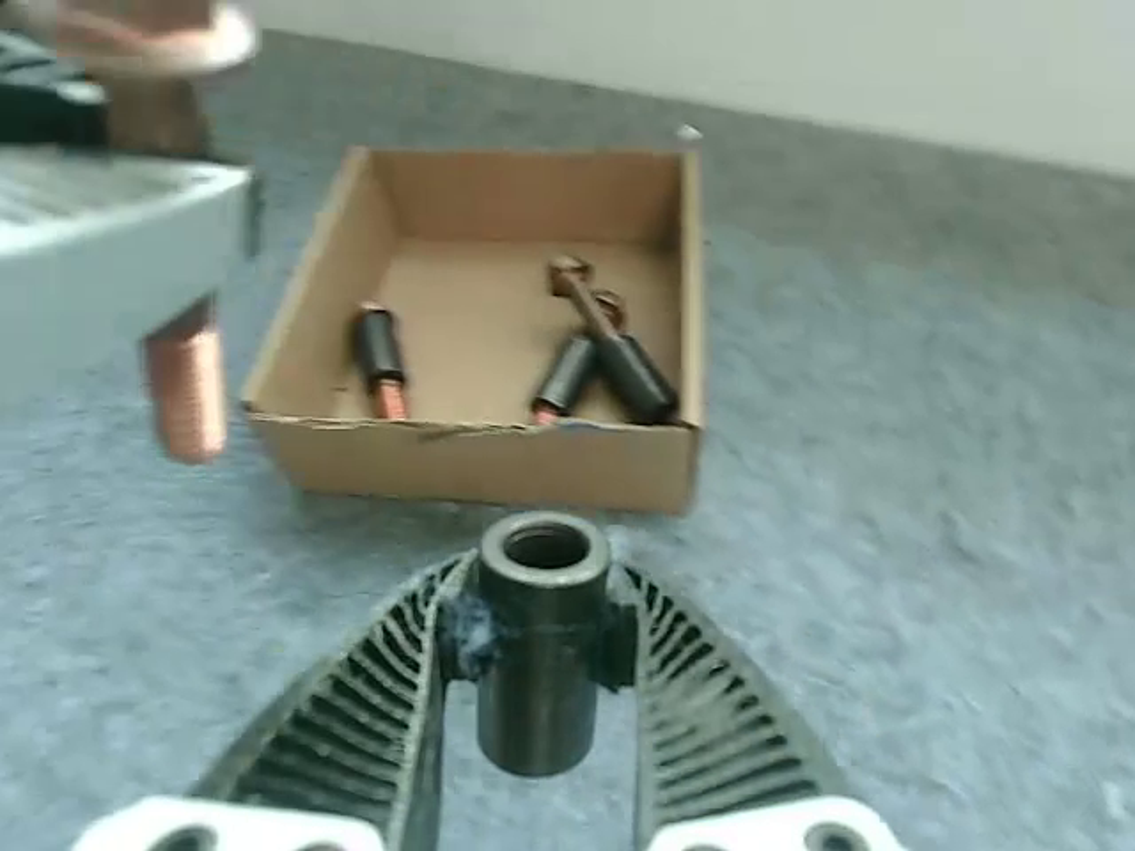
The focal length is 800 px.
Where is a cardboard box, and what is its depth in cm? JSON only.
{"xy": [447, 238], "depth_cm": 39.0}
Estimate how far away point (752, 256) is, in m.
0.377
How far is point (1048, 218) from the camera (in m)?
0.382
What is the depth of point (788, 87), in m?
0.435
